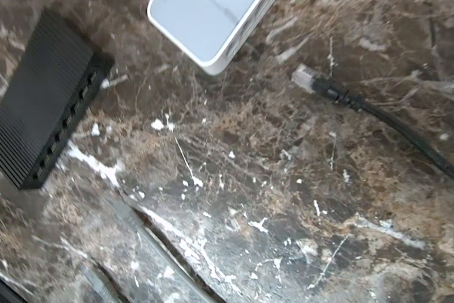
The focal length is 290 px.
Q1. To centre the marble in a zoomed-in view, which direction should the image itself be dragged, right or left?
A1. left

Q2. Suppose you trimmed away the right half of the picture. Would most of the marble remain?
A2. no

